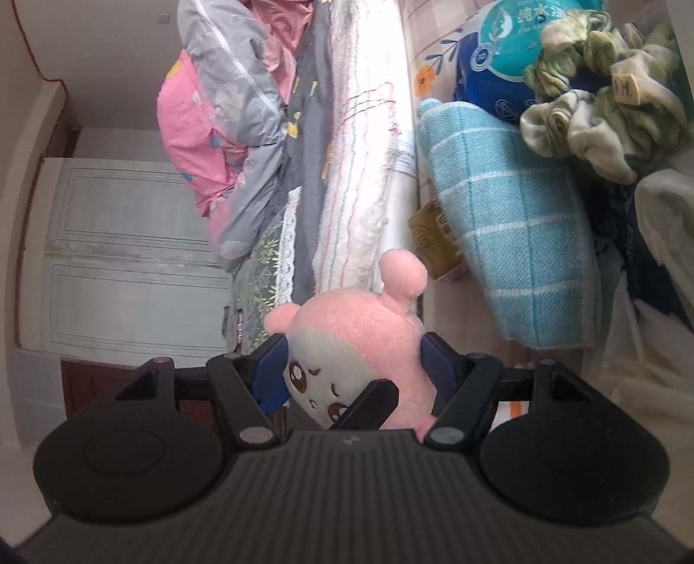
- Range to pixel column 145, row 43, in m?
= 1.676
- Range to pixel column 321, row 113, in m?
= 0.468
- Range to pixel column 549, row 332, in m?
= 0.113
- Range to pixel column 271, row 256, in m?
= 0.507
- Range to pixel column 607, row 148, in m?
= 0.079
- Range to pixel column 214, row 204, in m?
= 1.170
